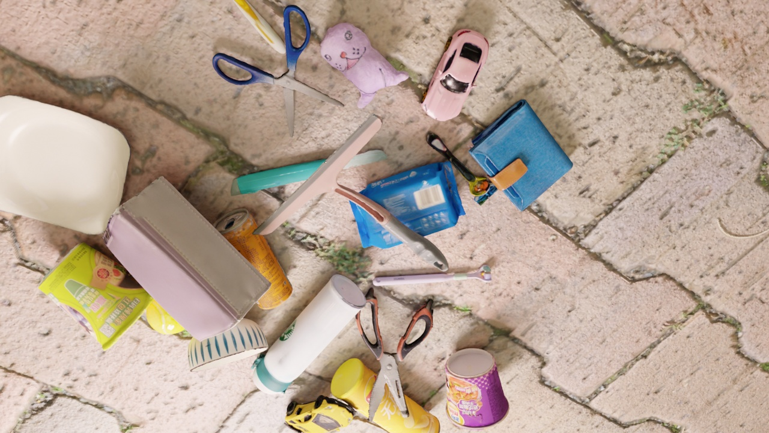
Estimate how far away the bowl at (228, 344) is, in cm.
83.0
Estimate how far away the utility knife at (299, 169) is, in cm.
75.9
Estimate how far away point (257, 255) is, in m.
0.760
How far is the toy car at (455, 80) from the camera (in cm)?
71.3
